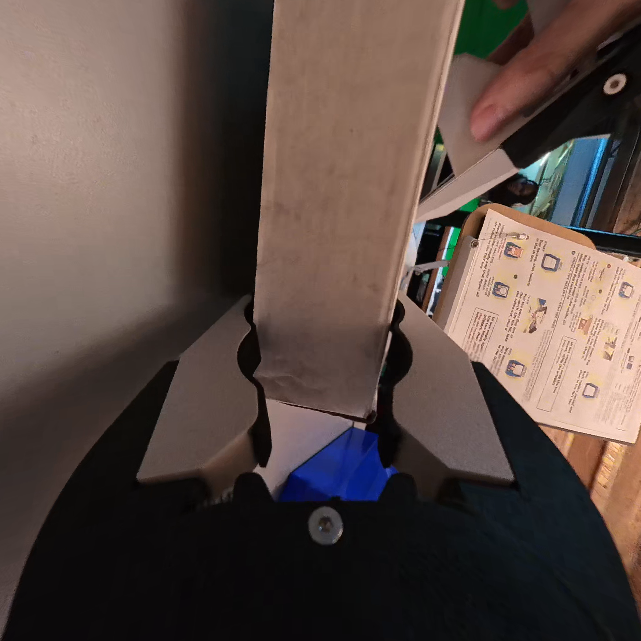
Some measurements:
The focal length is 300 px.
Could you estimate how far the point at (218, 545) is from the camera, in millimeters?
48 mm from the camera.
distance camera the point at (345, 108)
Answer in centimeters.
Around 8.7 cm.
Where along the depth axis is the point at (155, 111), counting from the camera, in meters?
Looks like 0.089 m.
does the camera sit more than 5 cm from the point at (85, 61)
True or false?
True.
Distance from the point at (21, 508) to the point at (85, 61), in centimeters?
Close to 12.1 cm.
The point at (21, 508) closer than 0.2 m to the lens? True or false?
True.
